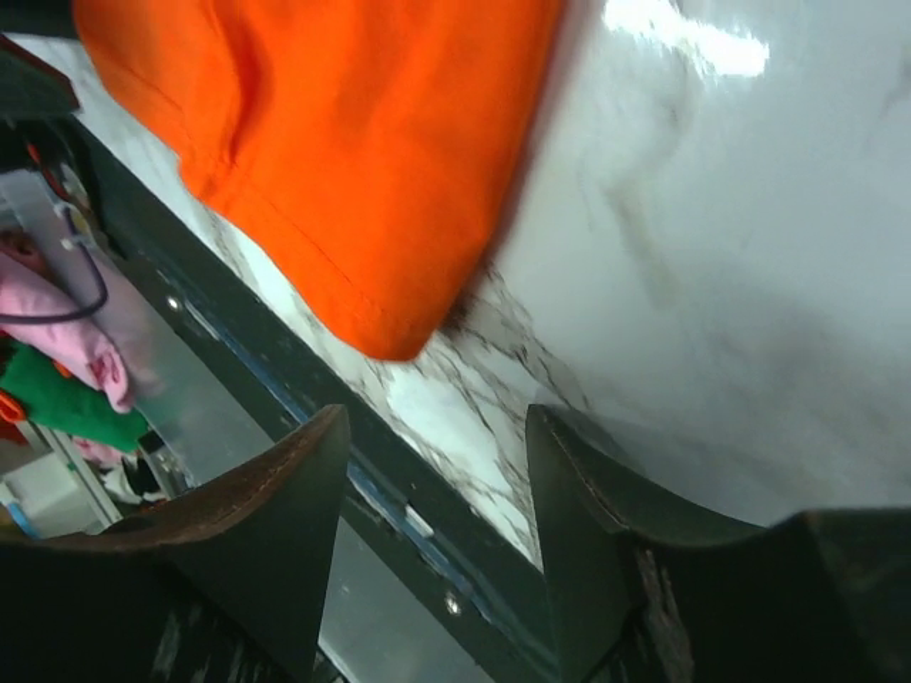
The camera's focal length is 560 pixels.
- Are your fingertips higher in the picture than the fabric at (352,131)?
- no
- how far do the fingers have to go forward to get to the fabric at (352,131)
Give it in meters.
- 0.039 meters
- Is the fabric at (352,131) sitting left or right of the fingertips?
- left
